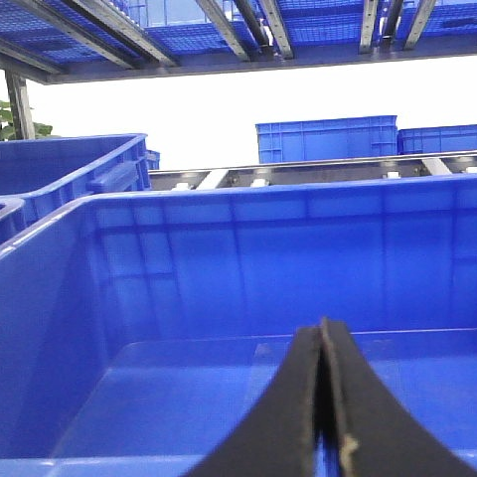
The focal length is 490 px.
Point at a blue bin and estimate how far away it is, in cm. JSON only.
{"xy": [150, 308], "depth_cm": 49.3}
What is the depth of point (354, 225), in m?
0.45
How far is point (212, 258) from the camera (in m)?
0.47
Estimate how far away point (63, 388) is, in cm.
39.7
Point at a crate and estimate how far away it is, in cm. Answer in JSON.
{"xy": [347, 138], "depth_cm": 150.9}
